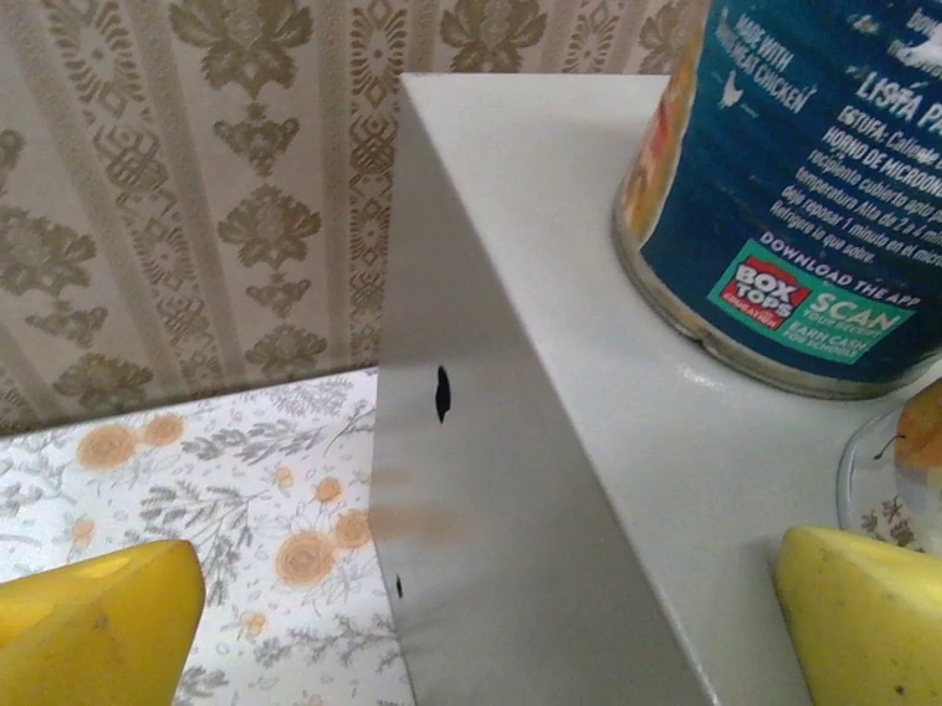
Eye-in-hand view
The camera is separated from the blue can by 9.7 cm.
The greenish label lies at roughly 10.5 cm from the camera.
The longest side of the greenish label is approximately 3.1 cm.
